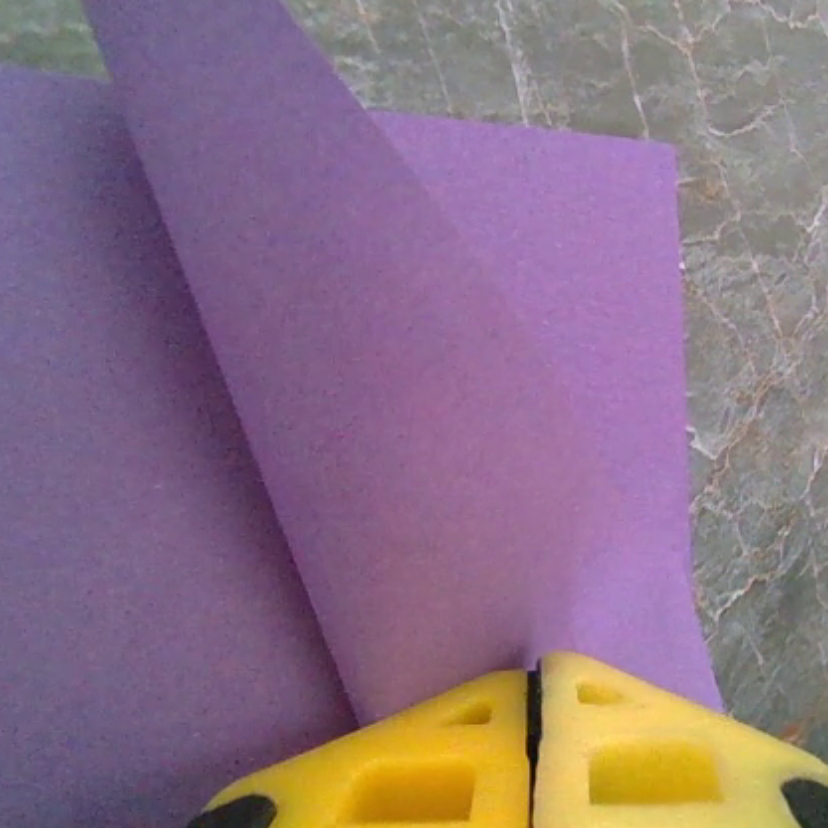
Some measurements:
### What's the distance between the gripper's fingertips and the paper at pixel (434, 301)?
Distance is 49 millimeters.

